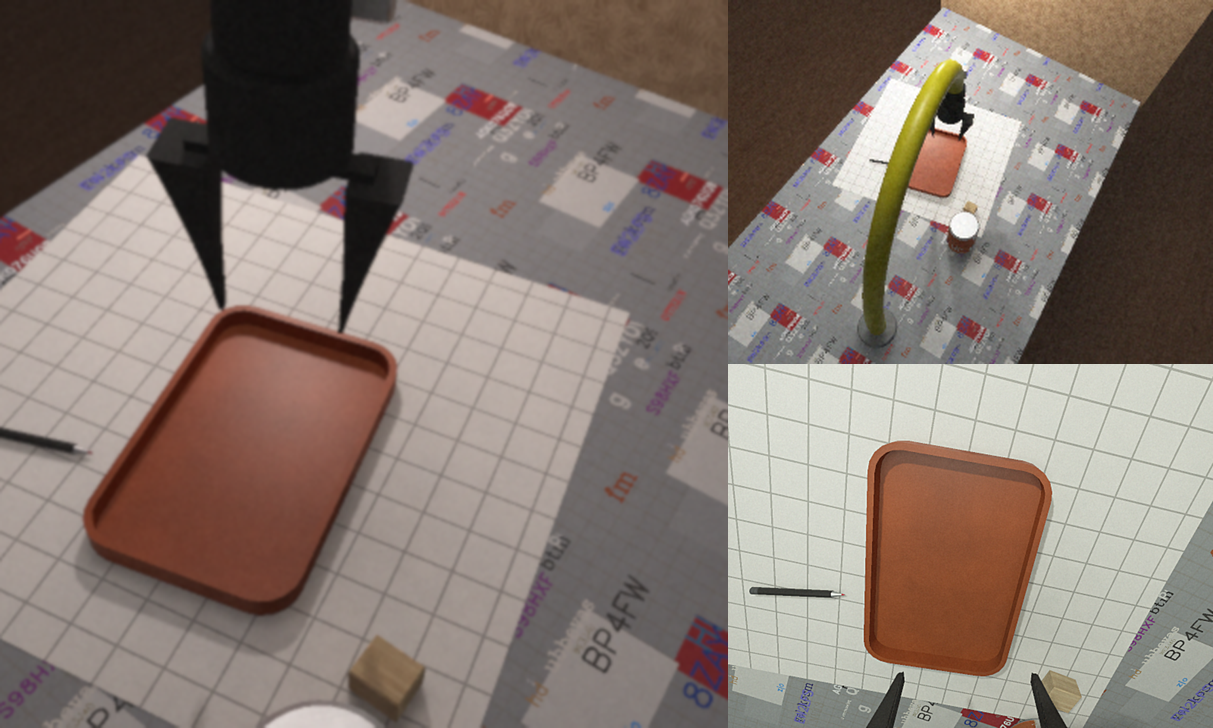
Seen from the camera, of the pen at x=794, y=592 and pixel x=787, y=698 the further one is pixel x=787, y=698.
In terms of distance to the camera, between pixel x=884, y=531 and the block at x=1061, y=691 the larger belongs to the block at x=1061, y=691.
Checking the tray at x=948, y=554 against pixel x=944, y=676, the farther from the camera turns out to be pixel x=944, y=676.
